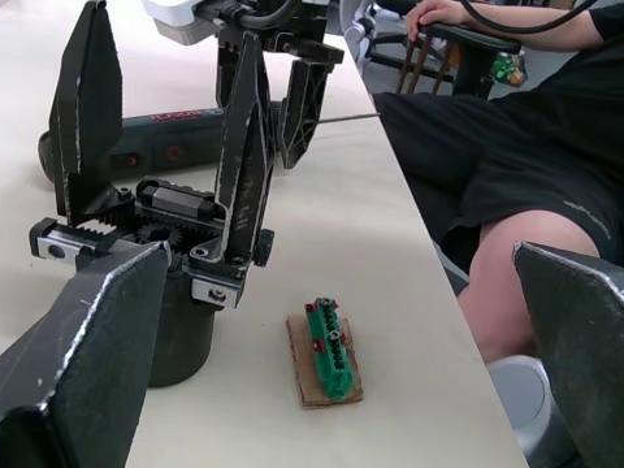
What distance is the seated person at (564, 138) from the camera at?
93.4 cm
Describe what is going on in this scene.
A black mechanical gripper with upright jaws stands on a white table, with a dark cylindrical tool lying behind it. A small green part with dark holes rests on a piece of brown cardboard in front. A person in dark clothes sits at the right side of the table, with a hand near a chair's armrest.
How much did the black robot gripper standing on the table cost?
The photo doesn't show what the gripper cost, so I can't tell.
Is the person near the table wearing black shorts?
Yes, the person is wearing black shorts.
